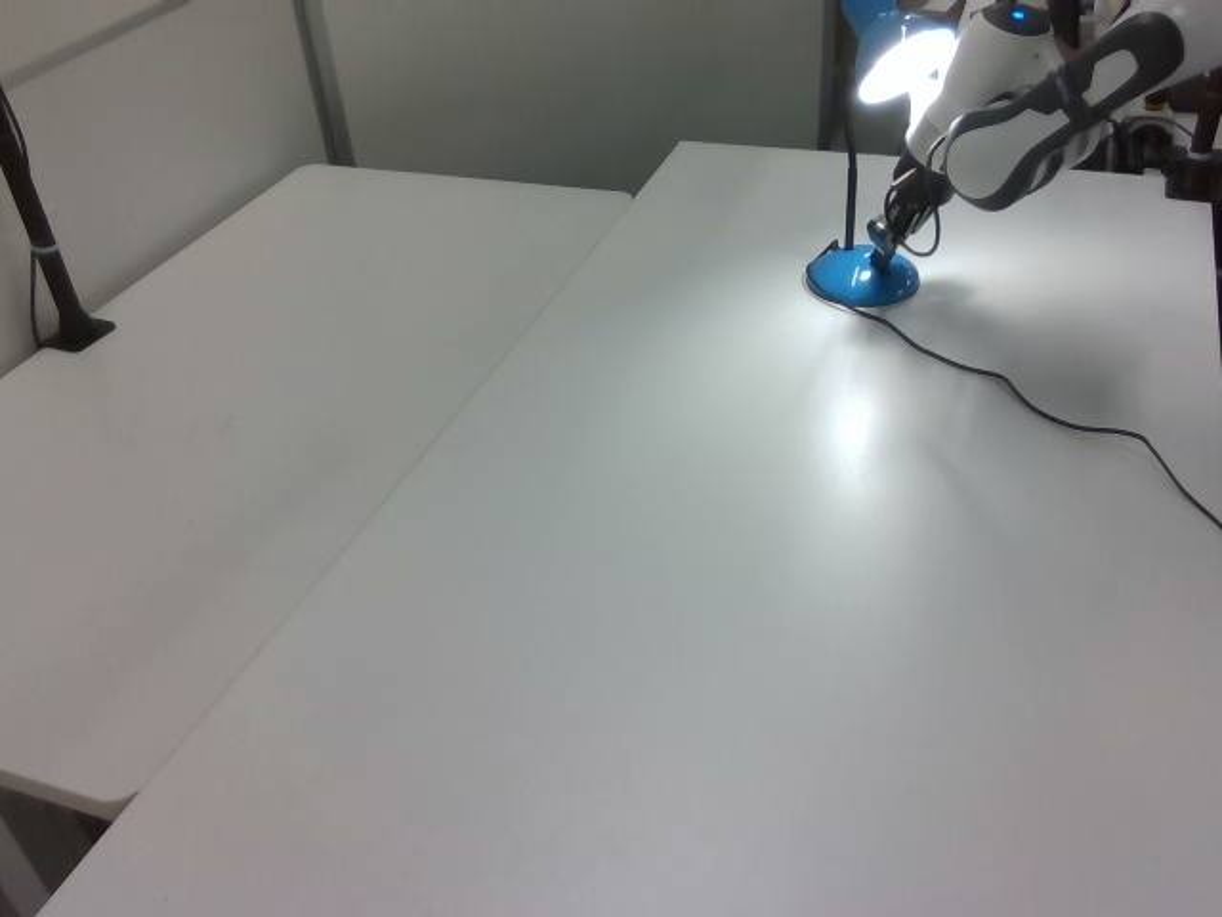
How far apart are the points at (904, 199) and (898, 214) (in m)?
0.02
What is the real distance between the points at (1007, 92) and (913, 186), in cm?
15.7
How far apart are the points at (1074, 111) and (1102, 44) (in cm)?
6.1
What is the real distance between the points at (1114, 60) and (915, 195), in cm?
32.8
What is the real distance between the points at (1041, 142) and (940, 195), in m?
0.23
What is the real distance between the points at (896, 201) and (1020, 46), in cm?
23.7
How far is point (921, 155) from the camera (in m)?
1.28
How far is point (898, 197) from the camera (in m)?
1.34
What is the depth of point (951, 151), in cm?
115.2
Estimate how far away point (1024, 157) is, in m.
1.10
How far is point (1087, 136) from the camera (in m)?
1.17
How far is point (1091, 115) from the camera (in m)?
1.05
